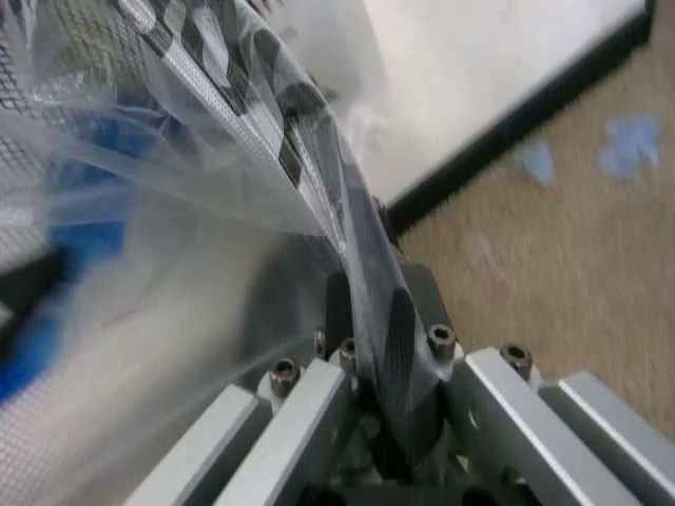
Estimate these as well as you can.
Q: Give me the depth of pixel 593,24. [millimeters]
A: The camera is 419mm from pixel 593,24.
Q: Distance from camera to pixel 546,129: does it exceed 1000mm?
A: No
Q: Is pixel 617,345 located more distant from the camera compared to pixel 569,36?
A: No
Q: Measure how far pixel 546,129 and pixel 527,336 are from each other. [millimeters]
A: Close to 234mm.
